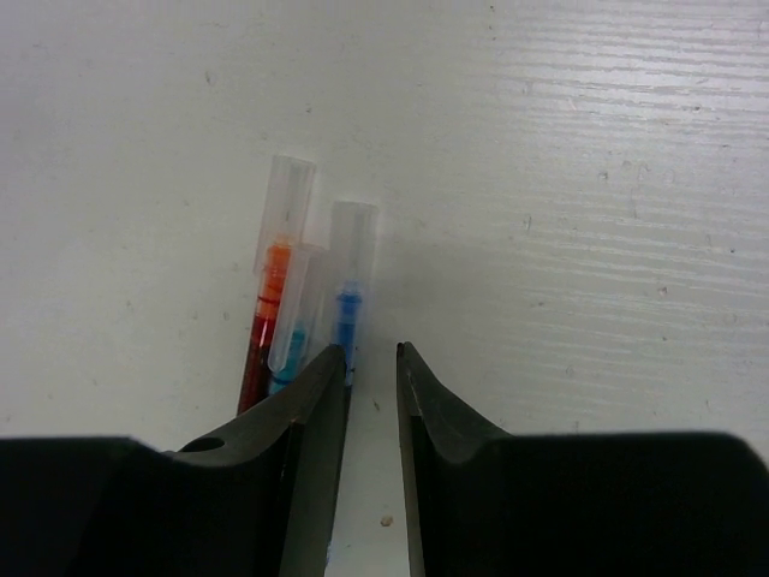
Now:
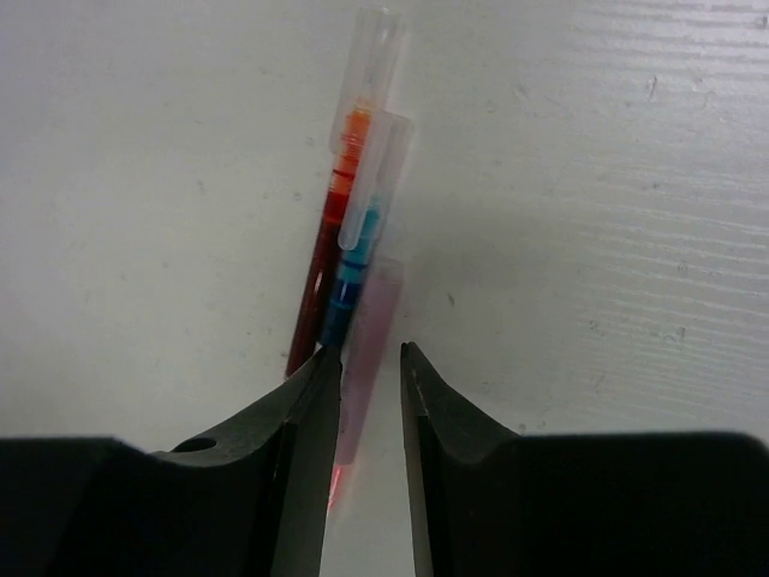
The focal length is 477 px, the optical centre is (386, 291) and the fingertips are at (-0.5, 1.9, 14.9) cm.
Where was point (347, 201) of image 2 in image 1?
[274, 325]
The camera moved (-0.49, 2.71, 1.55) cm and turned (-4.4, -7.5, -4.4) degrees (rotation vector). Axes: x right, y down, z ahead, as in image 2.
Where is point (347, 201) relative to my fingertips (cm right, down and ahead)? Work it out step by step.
Same point in image 1: (274, 325)
Lens distortion: small
Without the rotation = (274, 325) rotated by (4.4, 7.5, 4.4) degrees = (338, 282)
Parallax in y = 282 − 201 = 81 px
Pixels from centre = 282 − 291 = -9 px
Depth = (focal length × move down − pixels from centre × move ahead) / parallax = (477 × 2.71 − (-9) × 1.55) / 81 = (1292.67 − (-13.95)) / 81 = 1306.62 / 81 = 16.1 cm
Right of the camera = (x − centre x) × depth / focal length = (347 − 386) × 16.1 / 477 = -1.3 cm
Down from the camera = (y − centre y) × depth / focal length = (201 − 291) × 16.1 / 477 = -3.0 cm
From the fingertips = (right, down, depth) − fingertips = (-1.3, -3.0, 16.1) − (-0.5, 1.9, 14.9) = (-0.8, -4.9, 1.2) cm
Between the fingers? no
